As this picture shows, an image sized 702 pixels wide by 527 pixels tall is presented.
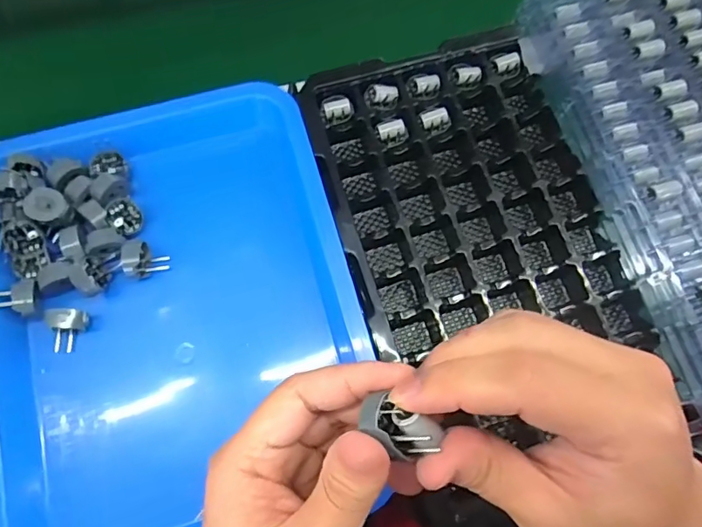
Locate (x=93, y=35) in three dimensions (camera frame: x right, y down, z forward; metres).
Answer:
(-0.381, -0.337, 0.734)

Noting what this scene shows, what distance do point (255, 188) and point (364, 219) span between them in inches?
3.62

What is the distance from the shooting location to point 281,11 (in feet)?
2.541

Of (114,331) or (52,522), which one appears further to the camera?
(114,331)

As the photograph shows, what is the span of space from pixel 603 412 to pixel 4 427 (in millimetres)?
362

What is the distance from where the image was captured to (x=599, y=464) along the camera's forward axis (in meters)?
0.172

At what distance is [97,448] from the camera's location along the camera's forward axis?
369 mm

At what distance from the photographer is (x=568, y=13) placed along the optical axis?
42.2 centimetres

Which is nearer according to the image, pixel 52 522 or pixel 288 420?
pixel 288 420

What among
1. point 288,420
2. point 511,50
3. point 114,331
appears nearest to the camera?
point 288,420

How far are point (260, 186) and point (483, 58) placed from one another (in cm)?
21.8

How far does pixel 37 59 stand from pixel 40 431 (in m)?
0.582

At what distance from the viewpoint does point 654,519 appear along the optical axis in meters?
0.170

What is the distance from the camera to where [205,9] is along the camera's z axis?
77.3cm

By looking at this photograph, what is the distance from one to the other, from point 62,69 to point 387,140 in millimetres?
583

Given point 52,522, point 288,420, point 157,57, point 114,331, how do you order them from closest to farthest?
point 288,420
point 52,522
point 114,331
point 157,57

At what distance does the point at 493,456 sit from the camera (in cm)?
18.6

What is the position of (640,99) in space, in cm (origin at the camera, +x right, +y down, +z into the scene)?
(23.2, -13.1, 39.7)

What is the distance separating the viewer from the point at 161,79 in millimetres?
787

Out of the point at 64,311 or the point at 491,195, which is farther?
the point at 491,195

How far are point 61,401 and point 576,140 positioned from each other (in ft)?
1.462

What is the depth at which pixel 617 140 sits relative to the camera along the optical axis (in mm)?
386

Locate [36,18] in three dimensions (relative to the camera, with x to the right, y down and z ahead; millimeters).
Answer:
(-439, -341, 692)
